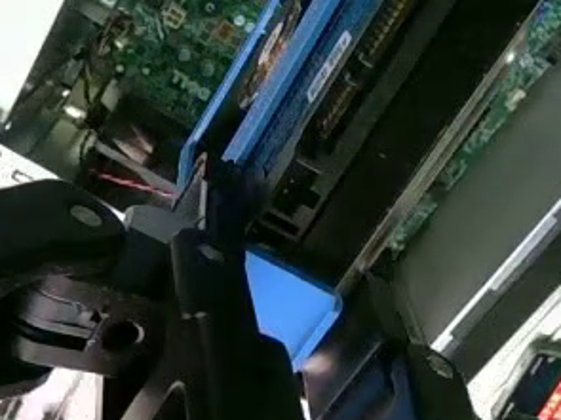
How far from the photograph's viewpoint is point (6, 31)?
32.3 cm

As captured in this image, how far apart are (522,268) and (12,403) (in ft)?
1.30

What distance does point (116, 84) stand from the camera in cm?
46.5

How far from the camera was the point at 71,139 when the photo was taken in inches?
15.98

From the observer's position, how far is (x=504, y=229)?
15.56 inches

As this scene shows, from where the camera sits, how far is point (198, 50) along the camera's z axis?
0.47 metres

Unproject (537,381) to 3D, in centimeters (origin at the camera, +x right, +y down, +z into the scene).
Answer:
(19.6, 13.1, 57.5)

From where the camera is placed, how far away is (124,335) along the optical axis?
4.27 inches

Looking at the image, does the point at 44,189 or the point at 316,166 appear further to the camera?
the point at 316,166

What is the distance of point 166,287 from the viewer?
110 mm

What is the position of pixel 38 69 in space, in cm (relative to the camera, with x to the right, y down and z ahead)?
(-11.7, -6.7, 36.5)

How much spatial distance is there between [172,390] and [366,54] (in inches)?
2.86

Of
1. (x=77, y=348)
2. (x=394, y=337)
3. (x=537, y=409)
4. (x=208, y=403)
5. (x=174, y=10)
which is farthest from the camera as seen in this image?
(x=537, y=409)

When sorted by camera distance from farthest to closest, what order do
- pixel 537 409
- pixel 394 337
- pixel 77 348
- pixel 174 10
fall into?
pixel 537 409 → pixel 174 10 → pixel 394 337 → pixel 77 348

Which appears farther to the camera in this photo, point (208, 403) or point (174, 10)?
point (174, 10)

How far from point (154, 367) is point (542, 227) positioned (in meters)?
0.28

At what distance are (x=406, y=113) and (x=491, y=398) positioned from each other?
50.3 centimetres

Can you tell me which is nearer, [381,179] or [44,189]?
[44,189]

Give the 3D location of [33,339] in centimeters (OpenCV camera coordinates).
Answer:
(-3.4, 1.8, 10.1)

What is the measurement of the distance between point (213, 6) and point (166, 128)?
0.280 ft

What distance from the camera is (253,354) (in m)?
0.09

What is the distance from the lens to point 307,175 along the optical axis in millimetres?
142

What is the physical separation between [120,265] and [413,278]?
38.4cm
